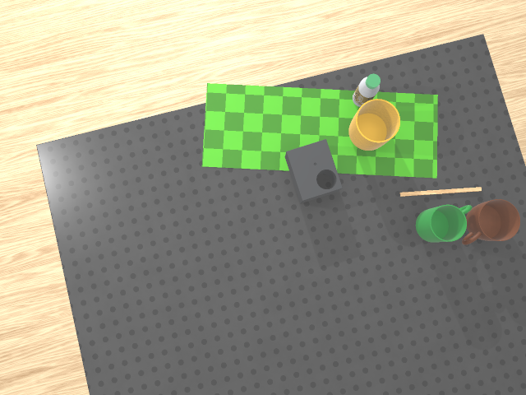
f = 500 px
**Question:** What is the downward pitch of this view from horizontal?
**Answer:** 84 deg

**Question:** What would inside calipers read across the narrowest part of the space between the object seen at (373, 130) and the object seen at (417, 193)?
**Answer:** 0.12 meters

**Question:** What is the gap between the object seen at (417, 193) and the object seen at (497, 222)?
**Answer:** 0.03 meters

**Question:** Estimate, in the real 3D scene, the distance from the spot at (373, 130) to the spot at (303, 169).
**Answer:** 0.21 meters

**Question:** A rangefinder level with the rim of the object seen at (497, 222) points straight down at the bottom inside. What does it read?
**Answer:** 0.08 meters

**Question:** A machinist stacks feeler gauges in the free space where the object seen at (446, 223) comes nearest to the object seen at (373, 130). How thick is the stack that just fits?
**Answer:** 0.18 meters

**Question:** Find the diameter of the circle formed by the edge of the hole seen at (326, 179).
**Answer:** 0.05 meters

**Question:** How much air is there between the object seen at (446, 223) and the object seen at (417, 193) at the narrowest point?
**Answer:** 0.03 meters

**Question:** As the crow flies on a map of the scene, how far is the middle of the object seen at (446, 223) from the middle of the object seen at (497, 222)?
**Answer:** 0.12 meters

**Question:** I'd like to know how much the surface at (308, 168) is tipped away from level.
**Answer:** 0 deg

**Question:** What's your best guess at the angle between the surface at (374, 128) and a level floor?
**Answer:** 0 deg

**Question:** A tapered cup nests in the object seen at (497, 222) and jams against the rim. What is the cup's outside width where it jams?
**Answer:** 0.09 meters

